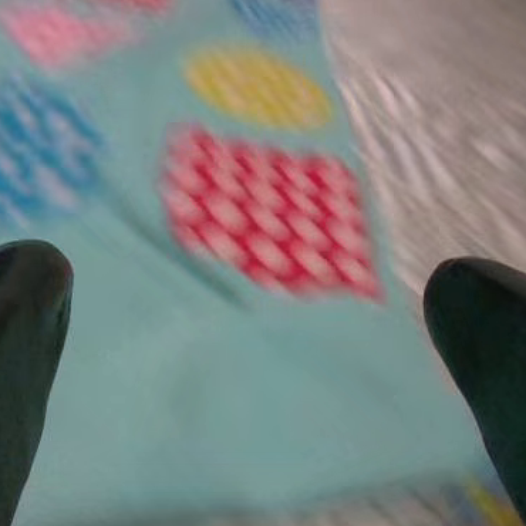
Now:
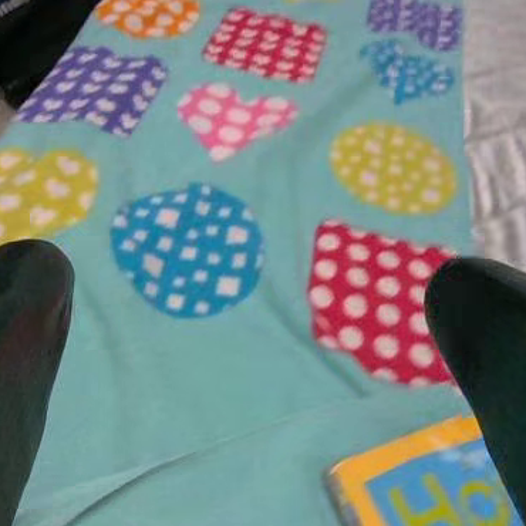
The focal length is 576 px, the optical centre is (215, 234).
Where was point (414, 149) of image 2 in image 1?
[279, 74]
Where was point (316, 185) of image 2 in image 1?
[171, 98]
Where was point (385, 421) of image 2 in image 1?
[280, 335]
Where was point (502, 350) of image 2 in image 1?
on the gripper
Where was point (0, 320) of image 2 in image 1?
on the gripper
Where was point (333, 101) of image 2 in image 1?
[186, 28]
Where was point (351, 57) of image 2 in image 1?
out of view
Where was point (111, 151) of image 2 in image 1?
out of view
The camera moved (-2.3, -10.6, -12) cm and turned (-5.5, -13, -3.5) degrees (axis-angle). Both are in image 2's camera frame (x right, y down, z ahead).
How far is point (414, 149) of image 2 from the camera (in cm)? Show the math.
Same point in image 1: (279, 74)
Lens distortion: small
With the camera's turn undone = (279, 74) rotated by (5.5, 13, 3.5) degrees = (434, 10)
Parallax in y = 10 - 149 = -139 px
Pixels from centre = 10 - 234 = -224 px
Depth = (focal length × move down - pixels from centre × move ahead) / parallax = (576 × (-10.6) - (-224) × (-12)) / (-139) = (-6105.6 - 2688) / (-139) = -8793.6 / (-139) = 63.3 cm
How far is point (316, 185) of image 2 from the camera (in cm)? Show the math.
Same point in image 1: (171, 98)
Lens distortion: small
With the camera's turn undone = (171, 98) rotated by (5.5, 13, 3.5) degrees = (314, 38)
Parallax in y = 38 - 185 = -147 px
Pixels from centre = 38 - 234 = -196 px
Depth = (focal length × move down - pixels from centre × move ahead) / parallax = (576 × (-10.6) - (-196) × (-12)) / (-147) = (-6105.6 - 2352) / (-147) = -8457.6 / (-147) = 57.5 cm
